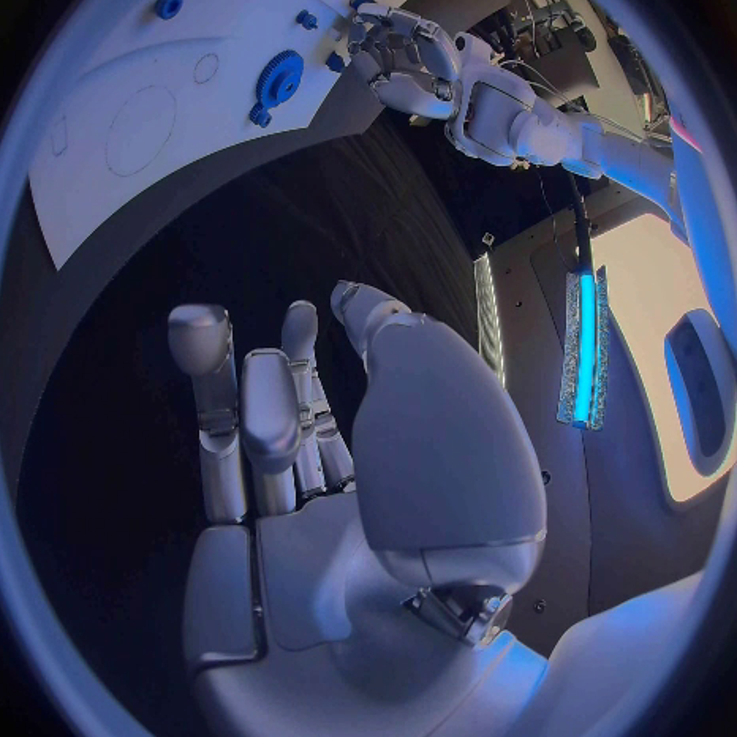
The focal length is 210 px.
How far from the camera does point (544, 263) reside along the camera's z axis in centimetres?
168.7

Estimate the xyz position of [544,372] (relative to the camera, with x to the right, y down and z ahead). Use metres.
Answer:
(1.381, 0.027, 1.347)

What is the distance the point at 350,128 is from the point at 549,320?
1.92 m

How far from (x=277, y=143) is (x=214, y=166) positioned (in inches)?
5.48

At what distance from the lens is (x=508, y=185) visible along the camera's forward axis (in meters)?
1.88

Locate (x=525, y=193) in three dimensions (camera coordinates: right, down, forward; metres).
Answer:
(1.894, -1.669, 1.829)

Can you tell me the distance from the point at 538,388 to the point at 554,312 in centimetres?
61.1

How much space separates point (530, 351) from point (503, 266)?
3.835 feet

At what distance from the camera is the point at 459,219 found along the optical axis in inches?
96.60

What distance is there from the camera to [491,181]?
76.72 inches

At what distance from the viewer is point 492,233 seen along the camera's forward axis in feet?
7.83

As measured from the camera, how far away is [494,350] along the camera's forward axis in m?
1.86

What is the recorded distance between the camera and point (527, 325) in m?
1.64

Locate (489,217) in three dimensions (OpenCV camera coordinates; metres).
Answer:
(1.578, -1.566, 2.262)

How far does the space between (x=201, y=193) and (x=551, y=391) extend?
1933 mm

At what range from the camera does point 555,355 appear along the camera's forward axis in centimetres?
131.2

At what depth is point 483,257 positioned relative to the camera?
2.65 meters
